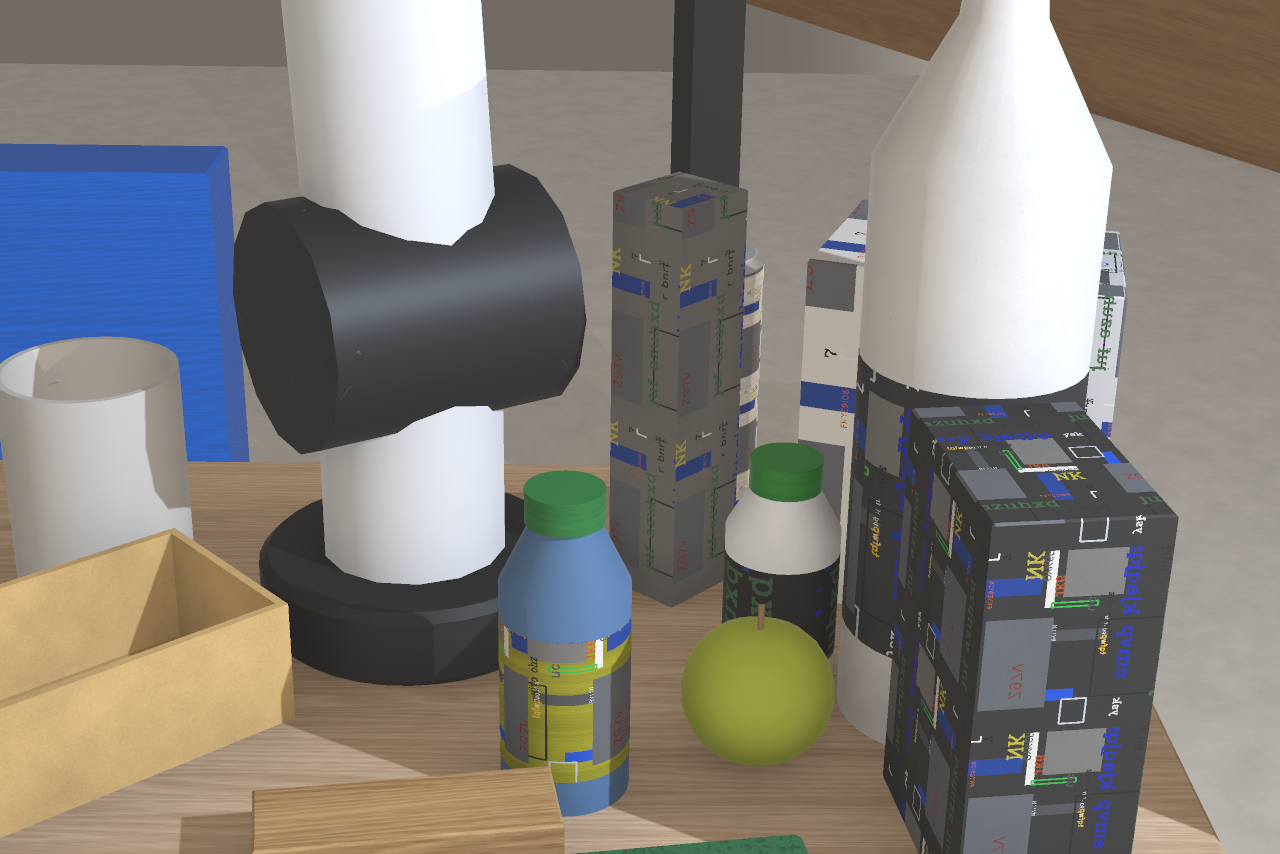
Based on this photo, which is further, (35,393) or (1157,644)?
(35,393)

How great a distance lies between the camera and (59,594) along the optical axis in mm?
802

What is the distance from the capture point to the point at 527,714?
721mm

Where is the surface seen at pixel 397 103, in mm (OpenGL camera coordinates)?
(-94, 125, -755)

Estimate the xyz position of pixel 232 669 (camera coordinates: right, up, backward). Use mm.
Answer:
(-160, -95, -766)

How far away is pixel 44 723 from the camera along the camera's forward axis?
714 mm

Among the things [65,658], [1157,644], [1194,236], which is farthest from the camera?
[1194,236]

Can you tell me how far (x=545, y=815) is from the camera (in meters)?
0.696

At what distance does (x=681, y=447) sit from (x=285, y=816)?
0.253 meters

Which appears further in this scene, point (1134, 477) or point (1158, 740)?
point (1158, 740)

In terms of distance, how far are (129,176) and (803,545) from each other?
1400 mm

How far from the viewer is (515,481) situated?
1006mm

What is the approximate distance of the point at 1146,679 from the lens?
646mm

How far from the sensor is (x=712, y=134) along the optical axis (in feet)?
7.049

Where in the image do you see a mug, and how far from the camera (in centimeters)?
(91, 447), 81.3 centimeters

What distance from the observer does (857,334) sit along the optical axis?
2.749ft

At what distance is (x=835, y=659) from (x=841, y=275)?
166mm

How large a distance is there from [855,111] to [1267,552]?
245.0 centimetres
